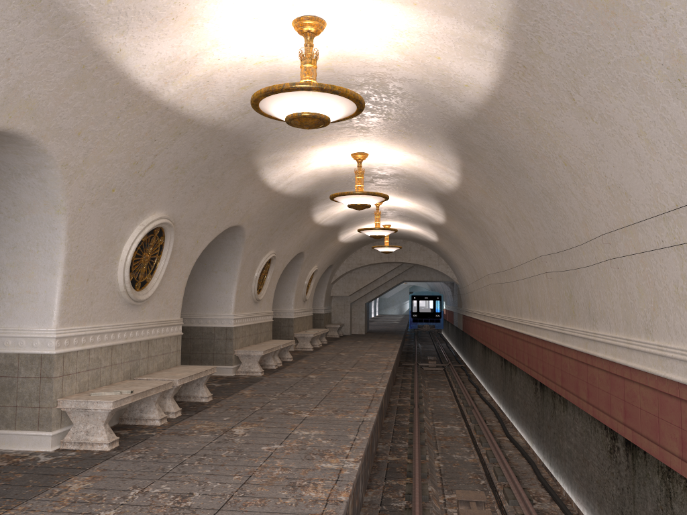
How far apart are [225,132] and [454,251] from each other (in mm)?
12318

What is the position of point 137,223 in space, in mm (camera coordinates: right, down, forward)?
(-2513, -414, 7270)

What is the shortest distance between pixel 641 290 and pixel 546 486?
13.8 feet

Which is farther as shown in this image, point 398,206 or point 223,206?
point 398,206

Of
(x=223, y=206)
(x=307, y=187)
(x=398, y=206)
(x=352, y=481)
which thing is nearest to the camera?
(x=352, y=481)

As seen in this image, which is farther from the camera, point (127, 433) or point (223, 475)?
point (127, 433)

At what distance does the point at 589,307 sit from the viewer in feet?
21.5

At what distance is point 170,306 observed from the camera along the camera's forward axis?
8.92 metres

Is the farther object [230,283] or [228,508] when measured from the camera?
[230,283]

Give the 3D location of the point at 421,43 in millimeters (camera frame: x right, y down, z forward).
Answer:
(704, -1924, 5356)

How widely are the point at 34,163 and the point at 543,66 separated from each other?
441 cm

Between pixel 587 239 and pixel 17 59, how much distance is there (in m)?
5.29

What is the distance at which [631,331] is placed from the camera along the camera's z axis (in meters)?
5.31

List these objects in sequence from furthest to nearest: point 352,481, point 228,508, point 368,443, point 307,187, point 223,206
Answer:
point 307,187
point 223,206
point 368,443
point 352,481
point 228,508

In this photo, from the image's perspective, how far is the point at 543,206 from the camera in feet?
23.2

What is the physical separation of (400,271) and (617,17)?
22.6 meters

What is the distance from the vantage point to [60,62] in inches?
178

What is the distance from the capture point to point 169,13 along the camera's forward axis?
471 cm

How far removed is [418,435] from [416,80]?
21.3 feet

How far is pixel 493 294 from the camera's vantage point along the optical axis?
14.4m

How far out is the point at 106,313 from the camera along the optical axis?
7075 millimetres

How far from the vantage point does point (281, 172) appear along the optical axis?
9907 millimetres

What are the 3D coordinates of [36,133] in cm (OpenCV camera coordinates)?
(-253, -102, 491)
